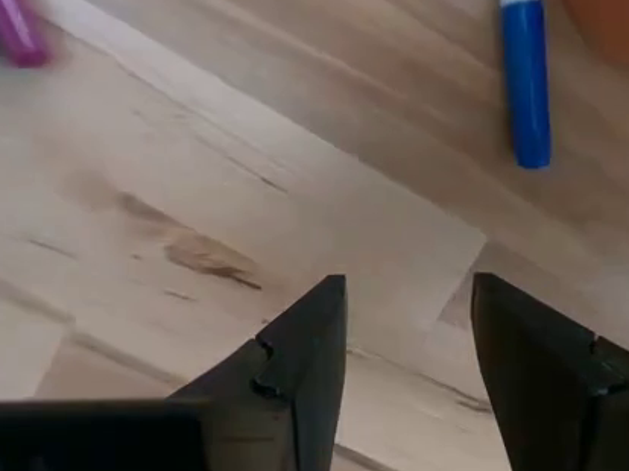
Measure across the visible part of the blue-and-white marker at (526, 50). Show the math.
Real size ≈ 1.2 cm
Opposite edges: (502, 52), (546, 50)
Size in pixels = √((546 − 502)² + (52 − 50)²) = 44 px
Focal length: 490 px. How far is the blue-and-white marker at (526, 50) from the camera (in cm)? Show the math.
Depth = focal length × real size / size in pixels = 490 × 1.2 / 44 = 13.4 cm
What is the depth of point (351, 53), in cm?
14.8
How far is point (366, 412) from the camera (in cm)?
17.0
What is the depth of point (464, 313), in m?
0.166
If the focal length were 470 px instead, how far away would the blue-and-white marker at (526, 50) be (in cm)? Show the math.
Depth = focal length × real size / size in pixels = 470 × 1.2 / 44 = 12.8 cm
